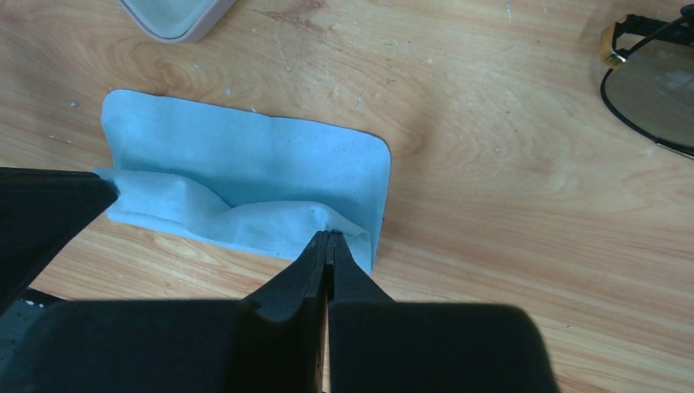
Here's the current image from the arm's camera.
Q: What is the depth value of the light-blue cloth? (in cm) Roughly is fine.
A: The depth is 17 centimetres.
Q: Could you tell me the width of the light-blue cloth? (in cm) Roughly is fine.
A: 7 centimetres or so.
